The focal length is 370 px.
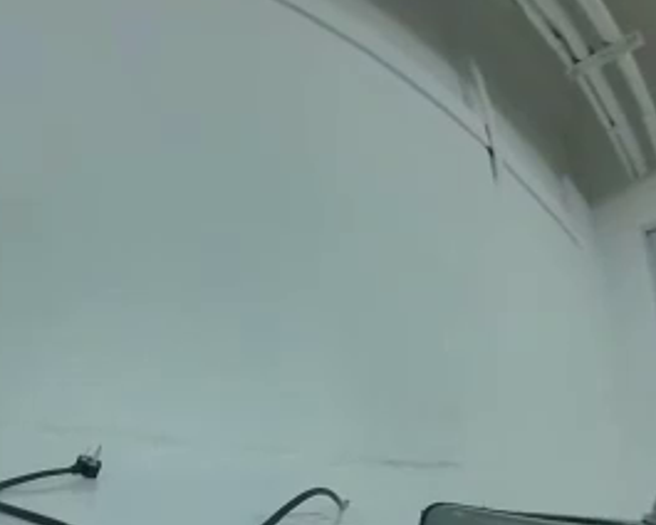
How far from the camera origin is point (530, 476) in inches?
40.66

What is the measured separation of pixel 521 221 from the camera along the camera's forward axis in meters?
1.515

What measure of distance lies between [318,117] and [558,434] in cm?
132.3

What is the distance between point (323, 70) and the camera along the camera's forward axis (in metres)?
1.038

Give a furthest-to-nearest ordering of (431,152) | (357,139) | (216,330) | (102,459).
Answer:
1. (431,152)
2. (357,139)
3. (216,330)
4. (102,459)

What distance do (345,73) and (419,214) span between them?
449mm

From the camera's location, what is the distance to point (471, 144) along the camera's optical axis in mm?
1451

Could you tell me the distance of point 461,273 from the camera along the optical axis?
1.077 metres

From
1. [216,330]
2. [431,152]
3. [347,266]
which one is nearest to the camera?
[216,330]

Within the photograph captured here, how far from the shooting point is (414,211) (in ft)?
3.381

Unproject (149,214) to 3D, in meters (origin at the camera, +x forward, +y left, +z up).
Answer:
(0.579, 0.281, 0.091)

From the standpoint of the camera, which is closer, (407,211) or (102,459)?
(102,459)

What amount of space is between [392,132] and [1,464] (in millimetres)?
1167

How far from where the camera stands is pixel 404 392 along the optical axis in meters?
0.776

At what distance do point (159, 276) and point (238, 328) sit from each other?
0.500 ft

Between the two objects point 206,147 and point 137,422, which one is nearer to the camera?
point 137,422

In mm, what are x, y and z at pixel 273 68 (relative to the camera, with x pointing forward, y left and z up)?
(918, 113, 474)

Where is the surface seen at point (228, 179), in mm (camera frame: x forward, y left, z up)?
(702, 177, 159)

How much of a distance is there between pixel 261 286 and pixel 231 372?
16.7cm

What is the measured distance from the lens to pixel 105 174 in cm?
56.0

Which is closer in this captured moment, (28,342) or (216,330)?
(28,342)

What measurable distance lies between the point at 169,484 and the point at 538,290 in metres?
1.449

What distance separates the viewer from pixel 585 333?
5.652 ft
